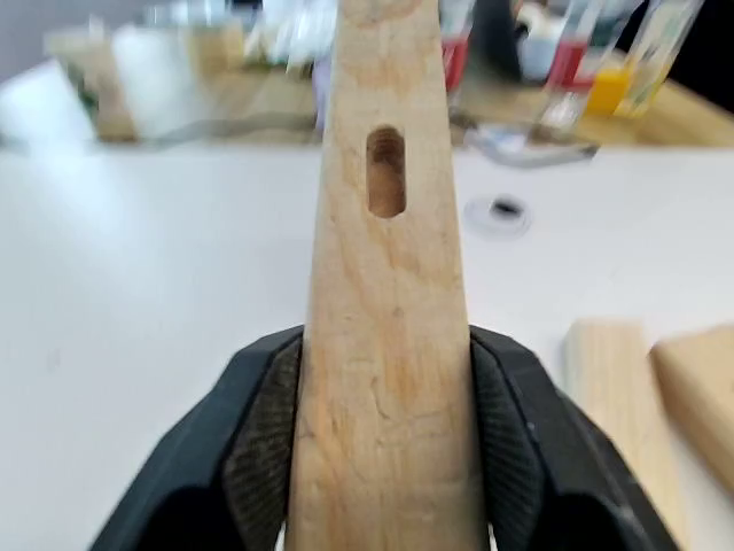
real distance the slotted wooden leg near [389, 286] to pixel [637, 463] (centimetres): 14.2
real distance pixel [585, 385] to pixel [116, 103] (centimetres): 64.6
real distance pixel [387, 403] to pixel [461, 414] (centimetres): 1.7
